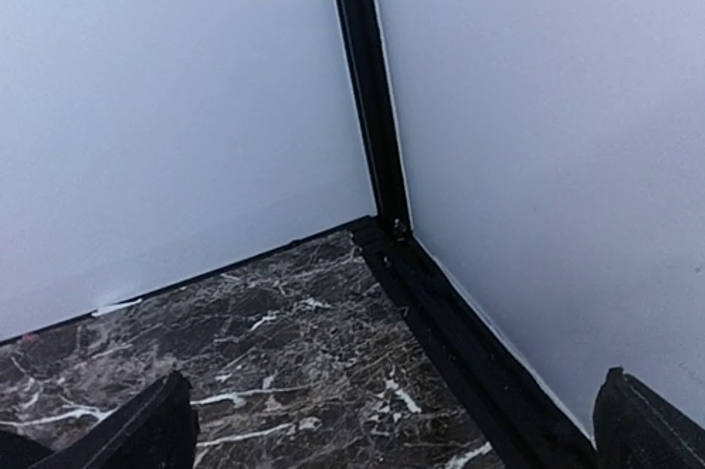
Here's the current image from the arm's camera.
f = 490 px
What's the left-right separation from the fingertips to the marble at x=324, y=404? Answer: left by 5.3 cm
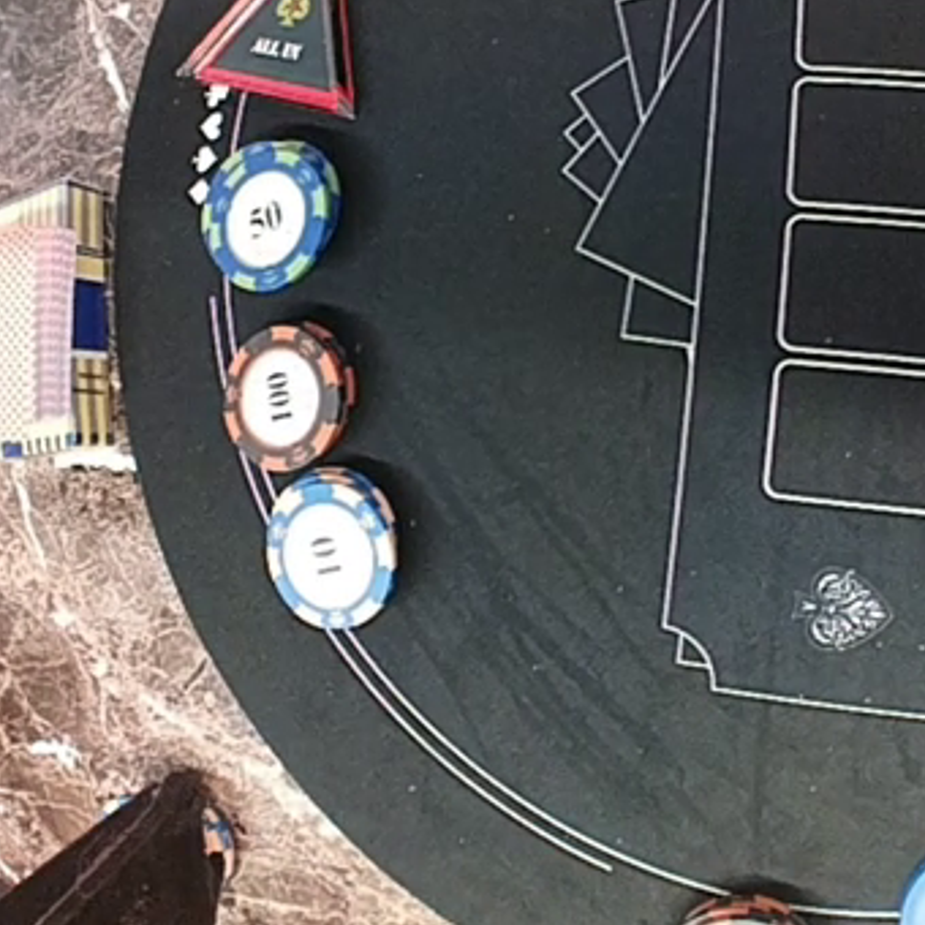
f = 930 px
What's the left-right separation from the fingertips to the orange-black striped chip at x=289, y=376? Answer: left by 8.4 cm
